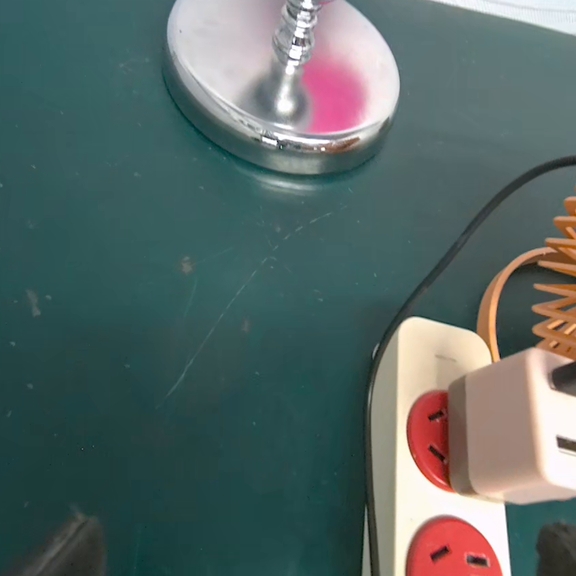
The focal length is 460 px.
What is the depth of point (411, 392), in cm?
18.3
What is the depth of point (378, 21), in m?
0.347
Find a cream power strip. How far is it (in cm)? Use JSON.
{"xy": [442, 532], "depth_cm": 15.8}
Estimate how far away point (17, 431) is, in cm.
16.3
